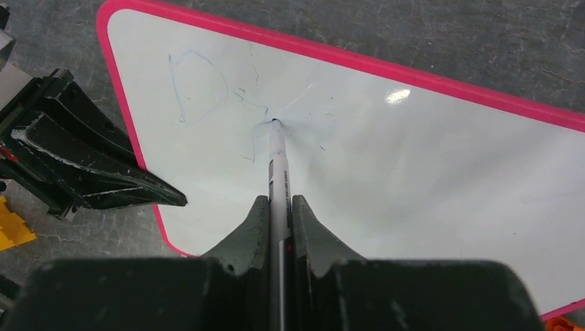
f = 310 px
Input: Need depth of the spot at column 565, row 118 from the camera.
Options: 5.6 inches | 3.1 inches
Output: 5.6 inches
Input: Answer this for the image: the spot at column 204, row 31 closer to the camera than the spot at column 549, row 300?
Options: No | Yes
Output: Yes
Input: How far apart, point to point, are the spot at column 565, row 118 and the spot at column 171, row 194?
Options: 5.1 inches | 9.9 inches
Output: 9.9 inches
